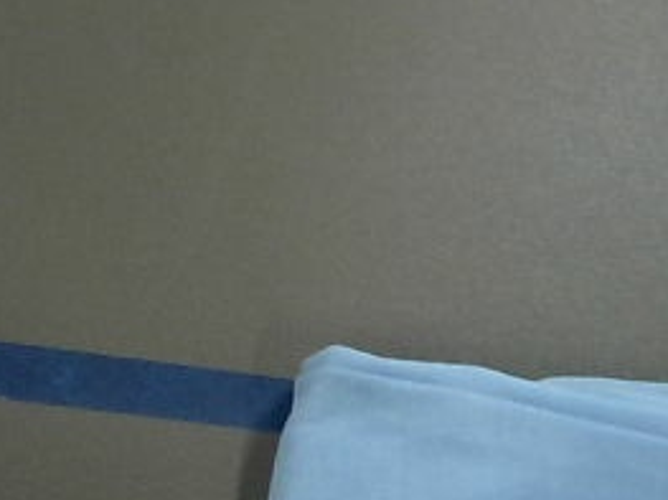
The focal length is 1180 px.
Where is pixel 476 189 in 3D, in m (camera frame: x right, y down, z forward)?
(0.029, -0.012, 0.237)

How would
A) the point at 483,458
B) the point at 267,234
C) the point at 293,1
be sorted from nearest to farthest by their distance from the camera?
the point at 483,458, the point at 267,234, the point at 293,1

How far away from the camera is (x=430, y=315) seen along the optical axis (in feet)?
0.737

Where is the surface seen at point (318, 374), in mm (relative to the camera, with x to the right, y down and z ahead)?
(-3, 21, 207)

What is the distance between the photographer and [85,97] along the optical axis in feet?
0.763

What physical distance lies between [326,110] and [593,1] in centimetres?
6.9

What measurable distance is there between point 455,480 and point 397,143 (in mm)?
71

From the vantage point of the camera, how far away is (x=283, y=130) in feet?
0.774

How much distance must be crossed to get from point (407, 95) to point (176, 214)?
0.055m

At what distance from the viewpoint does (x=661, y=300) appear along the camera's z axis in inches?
9.19

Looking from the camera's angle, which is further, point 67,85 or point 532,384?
point 67,85

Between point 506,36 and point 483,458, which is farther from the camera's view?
point 506,36

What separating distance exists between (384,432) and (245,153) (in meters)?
0.063

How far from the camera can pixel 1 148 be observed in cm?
22.6

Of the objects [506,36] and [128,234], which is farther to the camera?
[506,36]

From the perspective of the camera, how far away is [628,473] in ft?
0.678

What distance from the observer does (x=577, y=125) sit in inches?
9.72

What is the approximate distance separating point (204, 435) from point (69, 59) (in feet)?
0.263

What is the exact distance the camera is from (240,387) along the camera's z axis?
21.4cm

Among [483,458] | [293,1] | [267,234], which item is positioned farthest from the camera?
[293,1]

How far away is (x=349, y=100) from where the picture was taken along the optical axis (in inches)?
9.49

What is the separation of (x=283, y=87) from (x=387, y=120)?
22 millimetres

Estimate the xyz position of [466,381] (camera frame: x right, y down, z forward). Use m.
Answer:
(0.023, 0.023, 0.209)
